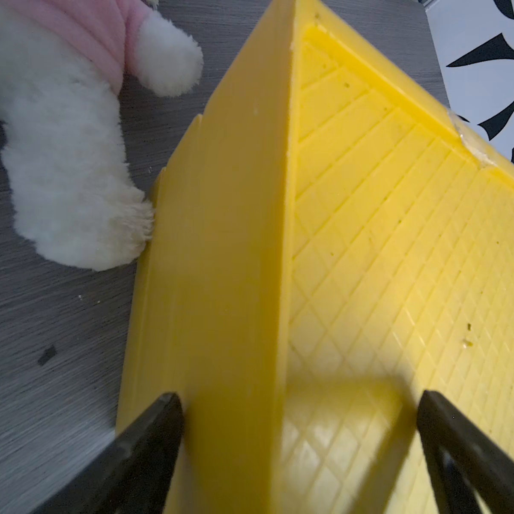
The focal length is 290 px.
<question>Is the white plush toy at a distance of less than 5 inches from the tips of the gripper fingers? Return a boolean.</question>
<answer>false</answer>
